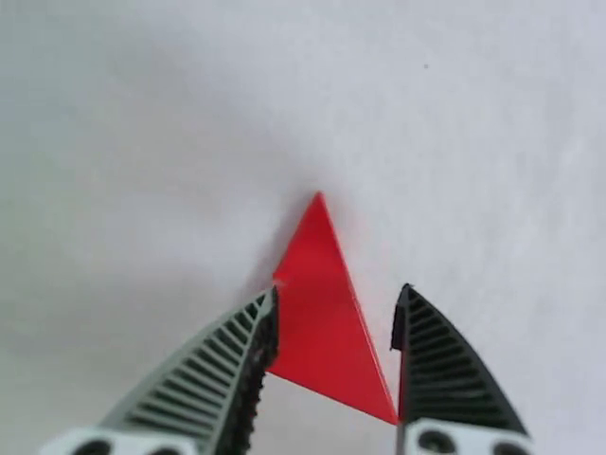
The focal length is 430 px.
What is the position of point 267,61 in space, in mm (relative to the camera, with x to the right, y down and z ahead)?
(-11, -49, 127)

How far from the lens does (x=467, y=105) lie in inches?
5.04

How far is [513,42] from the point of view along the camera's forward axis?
0.121m

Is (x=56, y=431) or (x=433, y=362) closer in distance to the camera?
(x=433, y=362)

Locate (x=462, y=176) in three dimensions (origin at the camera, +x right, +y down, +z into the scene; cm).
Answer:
(5.0, -1.6, 13.5)

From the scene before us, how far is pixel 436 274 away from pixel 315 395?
0.225 ft

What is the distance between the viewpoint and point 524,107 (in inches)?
5.02

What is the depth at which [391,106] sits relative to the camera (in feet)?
0.425

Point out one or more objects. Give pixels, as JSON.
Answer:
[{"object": "red triangle", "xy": [321, 327]}]

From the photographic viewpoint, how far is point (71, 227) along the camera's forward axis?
0.488 ft

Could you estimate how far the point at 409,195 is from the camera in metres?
0.139

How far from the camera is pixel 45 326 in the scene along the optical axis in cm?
16.4

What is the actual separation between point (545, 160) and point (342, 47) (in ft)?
0.234

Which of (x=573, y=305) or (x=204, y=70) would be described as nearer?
(x=204, y=70)

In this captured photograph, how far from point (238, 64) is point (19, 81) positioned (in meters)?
0.069

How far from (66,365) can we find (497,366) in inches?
6.57

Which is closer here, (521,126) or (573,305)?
(521,126)

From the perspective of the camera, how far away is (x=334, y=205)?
0.142 metres
